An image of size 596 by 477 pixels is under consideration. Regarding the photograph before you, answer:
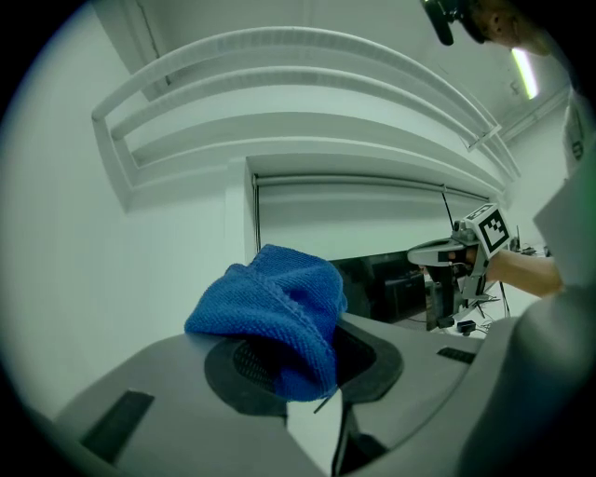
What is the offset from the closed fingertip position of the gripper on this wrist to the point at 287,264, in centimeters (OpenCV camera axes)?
(-1.6, -3.6, -1.4)

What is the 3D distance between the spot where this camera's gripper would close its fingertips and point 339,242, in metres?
0.771

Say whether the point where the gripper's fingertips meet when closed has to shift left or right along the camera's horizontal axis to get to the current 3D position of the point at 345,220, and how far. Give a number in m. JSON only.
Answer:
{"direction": "right", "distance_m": 0.291}

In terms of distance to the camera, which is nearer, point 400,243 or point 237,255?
point 237,255

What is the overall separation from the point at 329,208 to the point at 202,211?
72.6 centimetres

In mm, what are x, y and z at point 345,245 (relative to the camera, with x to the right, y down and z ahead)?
(287, 37, 843)

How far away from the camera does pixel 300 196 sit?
2.886ft

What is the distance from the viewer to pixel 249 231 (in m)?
0.670

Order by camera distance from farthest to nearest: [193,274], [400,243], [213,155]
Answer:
[400,243], [213,155], [193,274]

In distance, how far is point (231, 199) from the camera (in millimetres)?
613

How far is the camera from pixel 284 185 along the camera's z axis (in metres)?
0.884

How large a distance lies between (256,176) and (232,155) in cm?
20.7

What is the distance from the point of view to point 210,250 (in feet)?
1.903

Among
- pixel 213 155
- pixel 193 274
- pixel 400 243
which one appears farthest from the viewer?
pixel 400 243

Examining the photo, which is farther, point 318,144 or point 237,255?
point 318,144

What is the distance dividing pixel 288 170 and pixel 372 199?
624 mm

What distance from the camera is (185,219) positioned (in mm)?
594

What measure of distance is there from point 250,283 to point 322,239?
776 mm

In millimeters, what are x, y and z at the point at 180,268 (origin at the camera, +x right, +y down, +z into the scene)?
(-572, 140, 548)

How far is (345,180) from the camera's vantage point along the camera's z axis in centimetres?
90.8

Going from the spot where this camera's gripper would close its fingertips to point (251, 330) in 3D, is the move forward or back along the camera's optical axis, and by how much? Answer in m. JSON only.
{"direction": "back", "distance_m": 0.048}

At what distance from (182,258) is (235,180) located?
0.461 meters

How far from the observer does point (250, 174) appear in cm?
76.0

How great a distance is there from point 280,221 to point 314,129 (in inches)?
23.89

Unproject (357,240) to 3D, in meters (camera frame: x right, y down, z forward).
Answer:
(0.366, 0.008, 0.855)

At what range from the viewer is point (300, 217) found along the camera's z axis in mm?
853

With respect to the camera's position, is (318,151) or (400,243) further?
(400,243)
